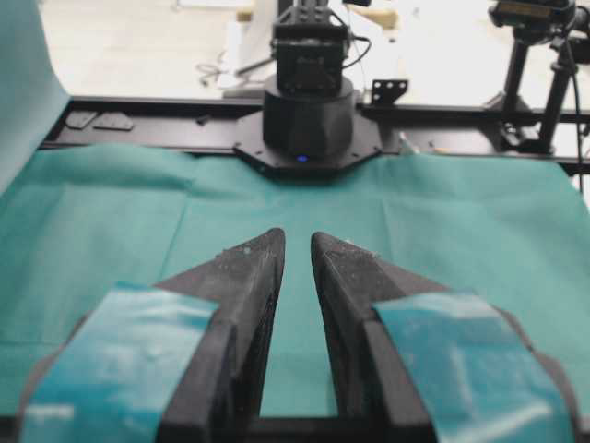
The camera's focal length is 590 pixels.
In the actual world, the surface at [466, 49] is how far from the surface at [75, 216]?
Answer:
About 242.0 centimetres
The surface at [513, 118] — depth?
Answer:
About 90.0 centimetres
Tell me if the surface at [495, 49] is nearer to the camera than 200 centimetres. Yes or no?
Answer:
No
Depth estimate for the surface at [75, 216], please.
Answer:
About 66.1 centimetres
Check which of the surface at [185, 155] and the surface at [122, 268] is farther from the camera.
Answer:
The surface at [185, 155]
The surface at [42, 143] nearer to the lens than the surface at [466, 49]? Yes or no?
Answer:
Yes
